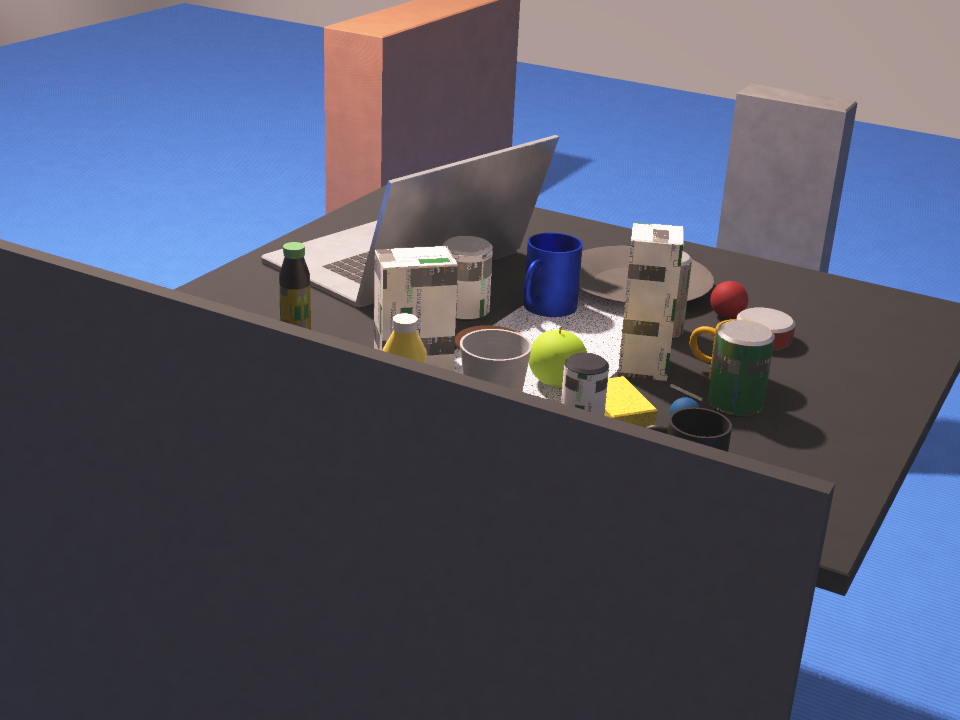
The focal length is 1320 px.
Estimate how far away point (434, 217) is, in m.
1.969
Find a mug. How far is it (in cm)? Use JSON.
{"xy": [552, 274], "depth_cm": 195.3}
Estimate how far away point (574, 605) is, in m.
1.274
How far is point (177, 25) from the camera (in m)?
7.113
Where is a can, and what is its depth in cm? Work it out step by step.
Pixel: (472, 276)
Edges: (466, 236), (480, 318)
Span in the image = √((480 − 466)² + (318 − 236)²) = 83 px
Real span ≈ 12.3 cm
Distance from the camera = focal length × real span ÷ span in the image = 1320 × 12.3 ÷ 83 = 195.6 cm
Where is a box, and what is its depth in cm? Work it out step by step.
Pixel: (650, 301)
Edges: (643, 378), (659, 225)
Span in the image = √((659 − 643)² + (378 − 225)²) = 154 px
Real span ≈ 21.2 cm
Distance from the camera = focal length × real span ÷ span in the image = 1320 × 21.2 ÷ 154 = 181.7 cm
